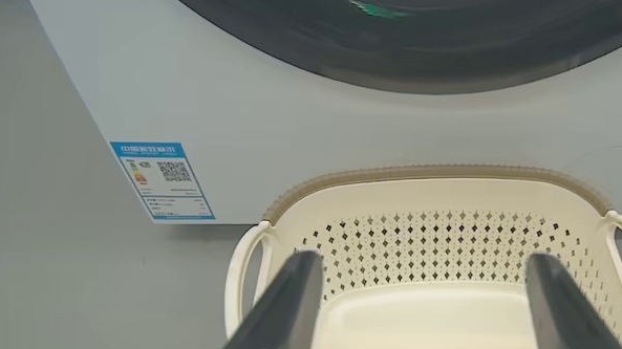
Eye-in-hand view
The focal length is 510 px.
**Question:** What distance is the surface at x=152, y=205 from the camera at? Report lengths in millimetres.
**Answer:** approximately 572 mm

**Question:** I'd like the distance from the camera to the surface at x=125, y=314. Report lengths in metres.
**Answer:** approximately 0.542 m

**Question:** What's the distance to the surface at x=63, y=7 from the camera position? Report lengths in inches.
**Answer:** approximately 16.7 in

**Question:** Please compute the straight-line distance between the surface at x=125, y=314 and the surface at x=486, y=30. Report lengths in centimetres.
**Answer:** approximately 43.1 cm

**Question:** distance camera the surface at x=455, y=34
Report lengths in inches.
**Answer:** approximately 13.2 in

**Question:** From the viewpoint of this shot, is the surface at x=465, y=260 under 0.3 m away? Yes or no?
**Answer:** no

